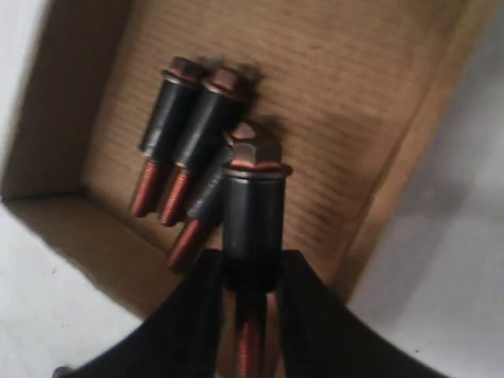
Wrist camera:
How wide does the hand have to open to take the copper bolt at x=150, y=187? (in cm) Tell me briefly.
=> About 1.1 centimeters.
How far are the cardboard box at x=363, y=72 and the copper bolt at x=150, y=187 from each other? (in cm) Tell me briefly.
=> Close to 10.2 centimeters.
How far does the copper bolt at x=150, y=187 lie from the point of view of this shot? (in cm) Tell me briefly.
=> Roughly 17.4 centimeters.
